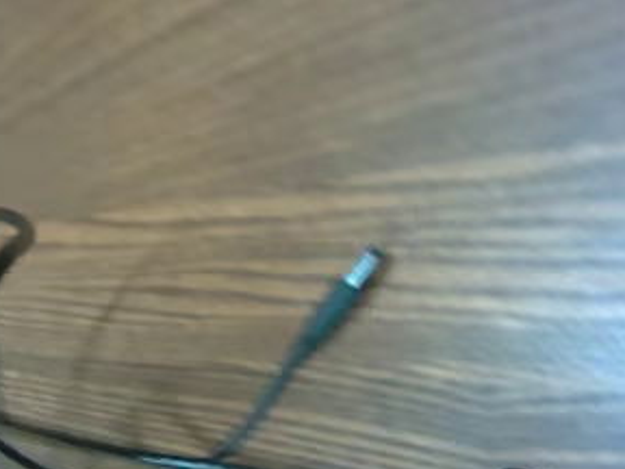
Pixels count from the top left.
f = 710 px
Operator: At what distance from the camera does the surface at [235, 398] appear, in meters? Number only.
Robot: 0.282
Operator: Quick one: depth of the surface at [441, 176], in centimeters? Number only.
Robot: 25.4
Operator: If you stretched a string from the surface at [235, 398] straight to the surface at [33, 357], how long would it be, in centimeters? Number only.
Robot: 13.6
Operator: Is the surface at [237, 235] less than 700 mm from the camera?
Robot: yes
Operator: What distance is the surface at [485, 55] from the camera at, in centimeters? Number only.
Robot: 25.3
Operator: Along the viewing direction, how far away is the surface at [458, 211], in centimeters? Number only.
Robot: 24.9
